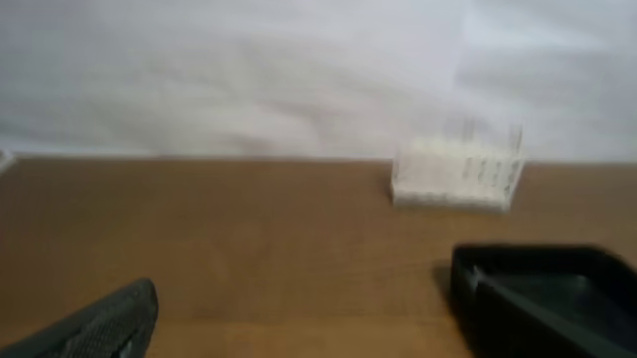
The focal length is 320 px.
1. With depth held fixed, what translation aligns the gripper with the black tray at pixel column 544, row 297? Roughly is fine.
24 cm right and 19 cm down to line up with the black tray at pixel column 544, row 297.
2. Report the distance the black tray at pixel column 544, row 297 lies ahead of the fingertips along the gripper's heading. Roughly is fine.
Looks like 18 cm.
